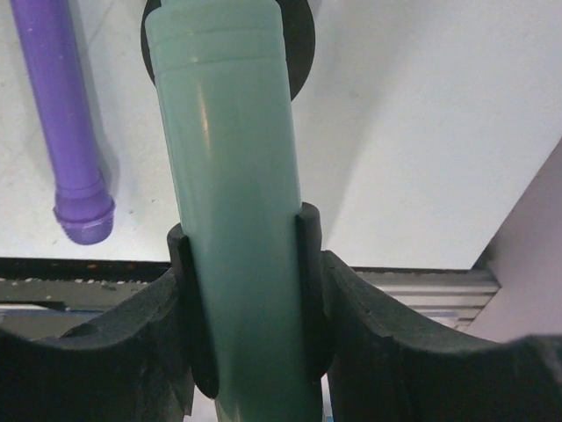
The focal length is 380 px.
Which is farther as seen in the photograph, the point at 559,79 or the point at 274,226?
the point at 559,79

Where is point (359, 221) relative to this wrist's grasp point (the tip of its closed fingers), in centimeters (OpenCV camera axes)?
(9.0, -0.5, 25.6)

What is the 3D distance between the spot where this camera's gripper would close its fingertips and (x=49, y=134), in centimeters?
21.5

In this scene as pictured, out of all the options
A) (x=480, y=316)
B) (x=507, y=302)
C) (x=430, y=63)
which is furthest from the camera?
(x=480, y=316)

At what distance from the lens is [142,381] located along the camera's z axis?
65 mm

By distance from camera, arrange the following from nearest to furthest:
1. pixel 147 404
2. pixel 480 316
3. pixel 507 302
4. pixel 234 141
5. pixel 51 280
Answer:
pixel 147 404 < pixel 234 141 < pixel 51 280 < pixel 507 302 < pixel 480 316

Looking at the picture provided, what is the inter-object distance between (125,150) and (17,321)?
296mm

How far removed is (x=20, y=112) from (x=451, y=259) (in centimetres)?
46.7

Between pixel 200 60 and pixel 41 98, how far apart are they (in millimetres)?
226

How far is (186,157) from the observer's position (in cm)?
9.4

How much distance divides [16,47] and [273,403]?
0.966ft

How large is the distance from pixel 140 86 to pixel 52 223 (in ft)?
0.588

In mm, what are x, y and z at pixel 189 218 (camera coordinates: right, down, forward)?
(-24, 2, 99)

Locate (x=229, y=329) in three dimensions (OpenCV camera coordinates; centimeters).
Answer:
(-1.4, 3.2, 10.3)

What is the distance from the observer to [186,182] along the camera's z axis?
9.6 centimetres

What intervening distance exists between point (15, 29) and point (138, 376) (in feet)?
0.955

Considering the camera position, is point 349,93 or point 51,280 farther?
point 51,280

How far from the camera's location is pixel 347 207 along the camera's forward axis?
0.391m

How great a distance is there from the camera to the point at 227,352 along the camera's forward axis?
0.105 metres

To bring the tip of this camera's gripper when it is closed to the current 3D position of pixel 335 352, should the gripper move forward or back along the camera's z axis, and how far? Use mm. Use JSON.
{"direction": "back", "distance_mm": 39}

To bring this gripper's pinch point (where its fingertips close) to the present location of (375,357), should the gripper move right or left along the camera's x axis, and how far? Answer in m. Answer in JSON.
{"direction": "right", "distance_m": 0.025}

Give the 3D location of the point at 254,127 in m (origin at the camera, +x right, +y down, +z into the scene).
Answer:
(-0.007, -0.020, 0.091)

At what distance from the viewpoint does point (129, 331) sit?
7.1 centimetres

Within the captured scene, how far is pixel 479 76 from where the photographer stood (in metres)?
0.312

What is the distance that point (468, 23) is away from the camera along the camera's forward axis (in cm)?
28.3

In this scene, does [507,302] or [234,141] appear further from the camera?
[507,302]

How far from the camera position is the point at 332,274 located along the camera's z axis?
0.382ft
